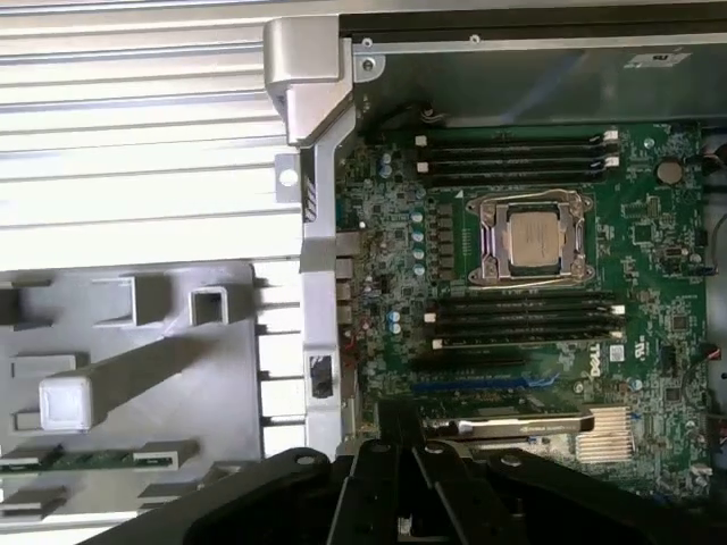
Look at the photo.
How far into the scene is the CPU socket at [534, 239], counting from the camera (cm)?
approx. 35.1 centimetres
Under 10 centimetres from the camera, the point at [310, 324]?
no
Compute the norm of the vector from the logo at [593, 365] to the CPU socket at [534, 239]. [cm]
approx. 11.4 centimetres
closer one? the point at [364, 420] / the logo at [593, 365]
the point at [364, 420]
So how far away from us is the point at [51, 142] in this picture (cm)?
approx. 37.8 centimetres
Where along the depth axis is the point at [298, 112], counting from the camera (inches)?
approx. 8.3 inches
